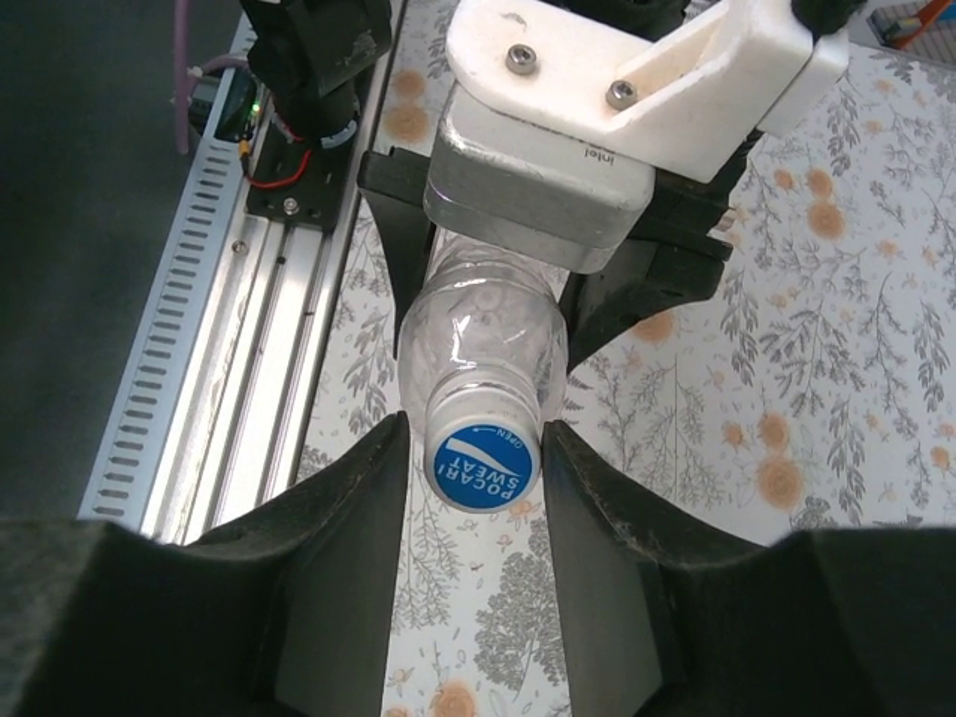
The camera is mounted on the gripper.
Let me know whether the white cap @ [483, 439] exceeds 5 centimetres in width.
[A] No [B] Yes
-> [A]
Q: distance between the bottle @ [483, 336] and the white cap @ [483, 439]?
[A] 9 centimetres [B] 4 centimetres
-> [B]
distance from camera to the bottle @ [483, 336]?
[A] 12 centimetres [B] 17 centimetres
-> [B]
